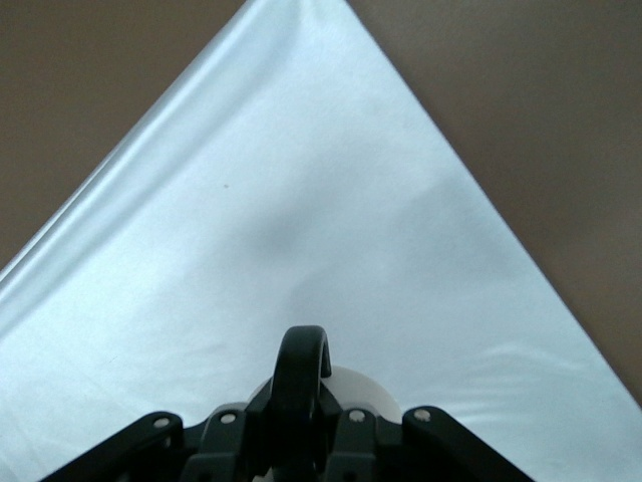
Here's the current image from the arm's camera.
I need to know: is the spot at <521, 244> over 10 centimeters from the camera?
Yes.

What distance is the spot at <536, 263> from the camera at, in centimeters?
29.9 centimeters.

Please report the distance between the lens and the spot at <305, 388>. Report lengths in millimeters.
134 millimeters.

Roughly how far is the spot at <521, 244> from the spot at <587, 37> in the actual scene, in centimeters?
14.0 centimeters.

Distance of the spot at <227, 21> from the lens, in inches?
10.3 inches.

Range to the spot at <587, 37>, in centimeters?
23.5 centimeters.

